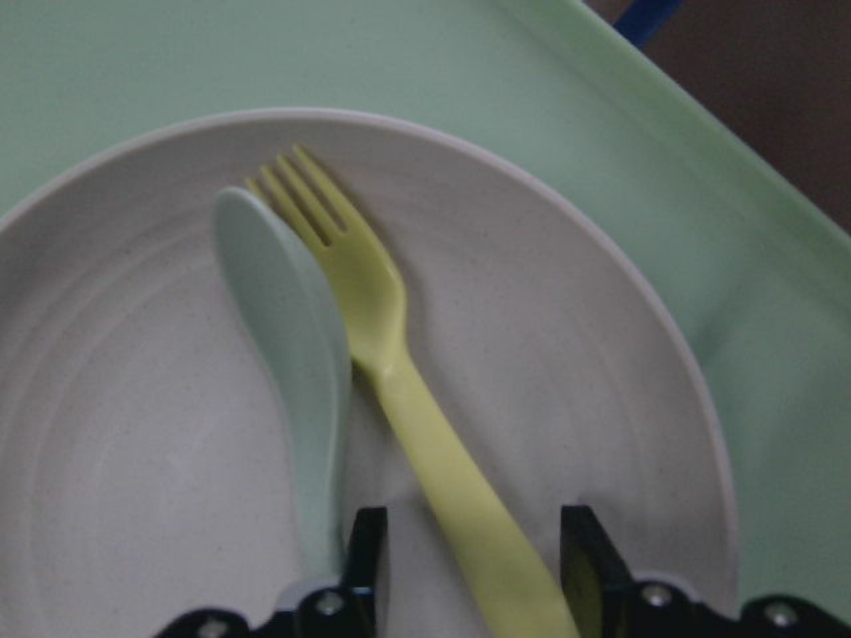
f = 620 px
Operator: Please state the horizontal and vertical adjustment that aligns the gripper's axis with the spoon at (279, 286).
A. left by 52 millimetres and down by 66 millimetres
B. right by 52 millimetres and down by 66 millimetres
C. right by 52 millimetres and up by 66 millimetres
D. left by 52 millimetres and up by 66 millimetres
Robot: D. left by 52 millimetres and up by 66 millimetres
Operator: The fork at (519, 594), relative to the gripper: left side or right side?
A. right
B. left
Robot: A. right
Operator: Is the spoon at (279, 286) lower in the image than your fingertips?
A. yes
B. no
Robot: B. no
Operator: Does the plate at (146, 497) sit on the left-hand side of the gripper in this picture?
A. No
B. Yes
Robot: B. Yes
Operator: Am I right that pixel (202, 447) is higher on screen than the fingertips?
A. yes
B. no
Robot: A. yes
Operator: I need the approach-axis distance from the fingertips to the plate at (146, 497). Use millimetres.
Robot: 7 millimetres
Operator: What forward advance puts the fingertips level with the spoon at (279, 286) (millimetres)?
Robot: 12 millimetres
